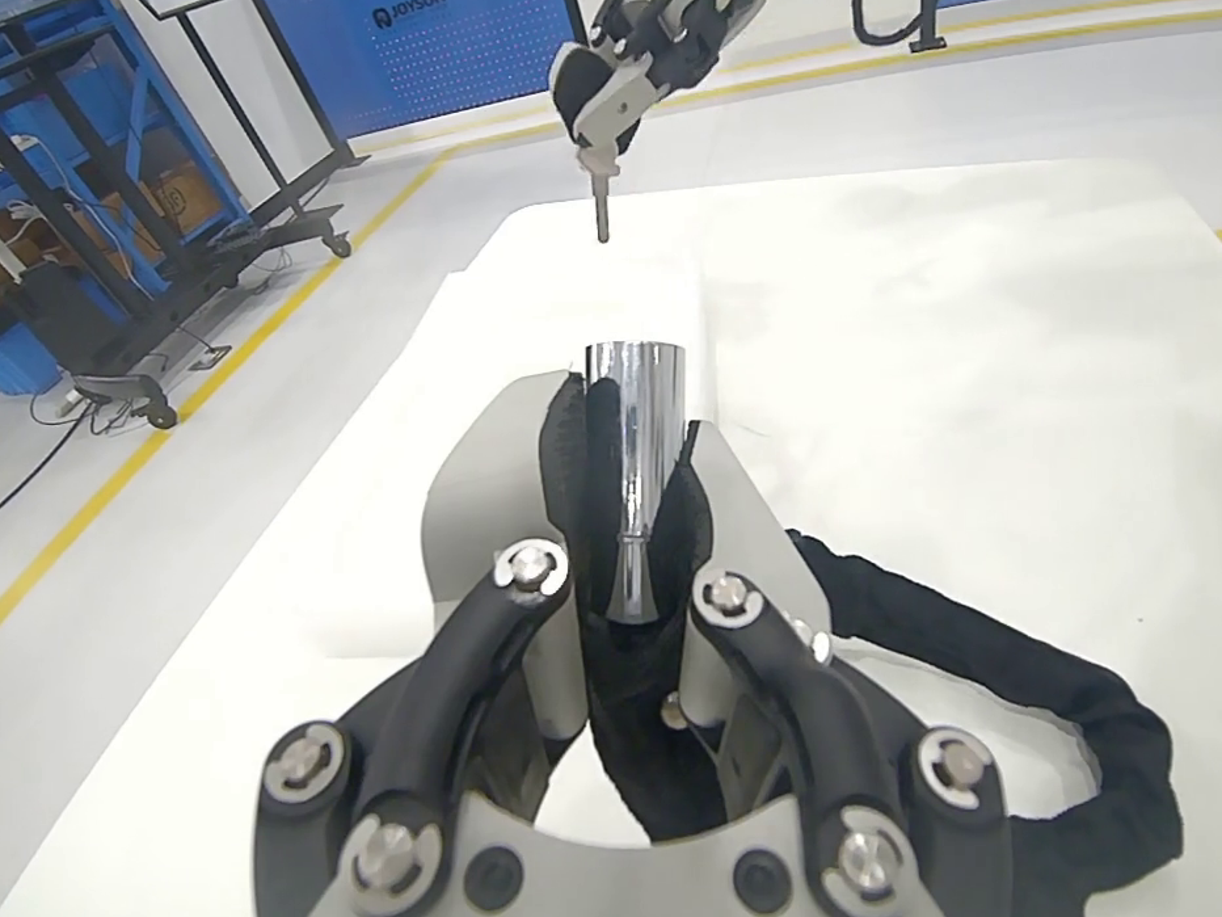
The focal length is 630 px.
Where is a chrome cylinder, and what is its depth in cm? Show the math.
Pixel: (633, 381)
Edges: (634, 341), (640, 623)
Apparent span = sqrt((640 - 634)^2 + (623 - 341)^2) = 282 px
True span ≈ 5.1 cm
Depth = focal length * true span / apparent span = 630 * 5.1 / 282 = 11.4 cm
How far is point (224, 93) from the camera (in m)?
2.486
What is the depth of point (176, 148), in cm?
255.4
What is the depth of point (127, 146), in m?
2.301
